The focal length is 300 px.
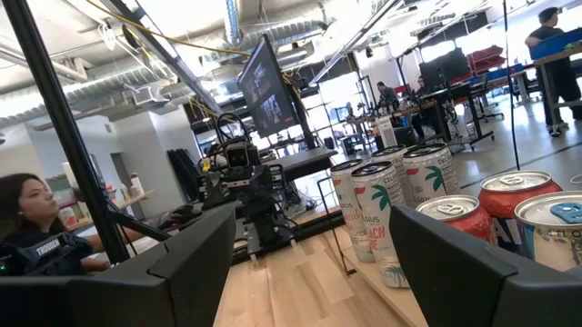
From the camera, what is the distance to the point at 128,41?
349.0 cm

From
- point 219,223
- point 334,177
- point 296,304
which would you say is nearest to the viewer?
point 219,223

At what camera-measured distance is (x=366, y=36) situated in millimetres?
4848

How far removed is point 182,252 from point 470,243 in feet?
0.23

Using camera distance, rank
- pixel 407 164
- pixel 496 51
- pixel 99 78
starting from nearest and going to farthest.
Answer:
pixel 407 164 < pixel 99 78 < pixel 496 51

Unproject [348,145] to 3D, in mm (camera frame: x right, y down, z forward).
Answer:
(971, -330, 4921)

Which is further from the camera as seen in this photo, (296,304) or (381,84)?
(381,84)

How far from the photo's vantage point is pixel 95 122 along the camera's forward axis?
4.76m

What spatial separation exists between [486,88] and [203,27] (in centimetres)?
418.3

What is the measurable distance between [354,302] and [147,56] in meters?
4.45

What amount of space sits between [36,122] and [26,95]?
393 mm

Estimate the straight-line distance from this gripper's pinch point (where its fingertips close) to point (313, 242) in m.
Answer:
0.65

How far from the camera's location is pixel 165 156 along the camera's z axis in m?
5.07

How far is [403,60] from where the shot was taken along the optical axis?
4.97 m

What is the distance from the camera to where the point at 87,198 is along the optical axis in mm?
674

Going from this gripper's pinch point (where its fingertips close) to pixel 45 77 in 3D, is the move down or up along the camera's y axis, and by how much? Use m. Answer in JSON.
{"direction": "up", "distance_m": 0.201}

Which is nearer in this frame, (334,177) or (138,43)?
(334,177)

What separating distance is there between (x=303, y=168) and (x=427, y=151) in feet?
2.65

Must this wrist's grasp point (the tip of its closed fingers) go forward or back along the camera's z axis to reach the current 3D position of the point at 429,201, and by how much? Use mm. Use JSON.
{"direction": "forward", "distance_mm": 187}

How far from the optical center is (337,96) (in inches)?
197.21

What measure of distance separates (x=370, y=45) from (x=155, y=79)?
3.48m

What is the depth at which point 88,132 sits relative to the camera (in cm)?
463.1

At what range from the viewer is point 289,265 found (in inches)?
25.64

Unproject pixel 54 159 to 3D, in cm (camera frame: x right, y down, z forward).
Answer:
(-341.4, -8.9, 421.0)

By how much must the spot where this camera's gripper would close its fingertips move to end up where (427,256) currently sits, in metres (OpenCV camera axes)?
(0.028, 0.007, -0.026)

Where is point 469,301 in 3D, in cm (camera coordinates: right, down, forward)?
(4.1, 3.1, 6.7)

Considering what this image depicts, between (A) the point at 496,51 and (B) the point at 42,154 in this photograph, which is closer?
(B) the point at 42,154
